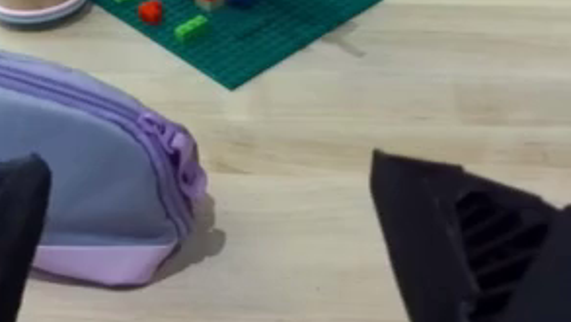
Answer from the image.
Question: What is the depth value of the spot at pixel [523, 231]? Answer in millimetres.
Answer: 143 mm

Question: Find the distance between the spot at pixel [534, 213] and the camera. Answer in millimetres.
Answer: 146 mm

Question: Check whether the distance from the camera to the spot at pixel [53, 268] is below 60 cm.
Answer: Yes

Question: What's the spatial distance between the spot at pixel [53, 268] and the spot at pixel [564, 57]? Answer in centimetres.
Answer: 35.8 cm

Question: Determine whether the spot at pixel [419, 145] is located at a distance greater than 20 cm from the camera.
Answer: Yes

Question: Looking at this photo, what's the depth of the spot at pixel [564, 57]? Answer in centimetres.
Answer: 49.7 cm

